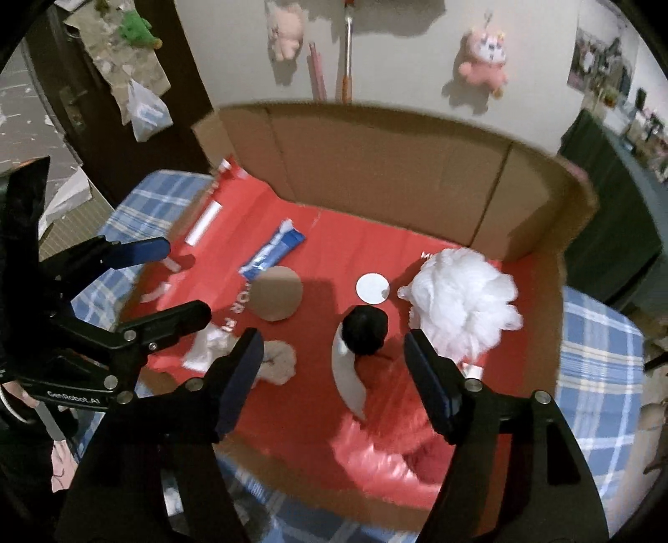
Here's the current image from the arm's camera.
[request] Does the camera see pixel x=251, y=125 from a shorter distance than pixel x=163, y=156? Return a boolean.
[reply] True
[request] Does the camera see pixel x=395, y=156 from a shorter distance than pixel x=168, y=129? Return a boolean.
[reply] True
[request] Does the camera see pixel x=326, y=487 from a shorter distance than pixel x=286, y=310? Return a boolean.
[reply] True
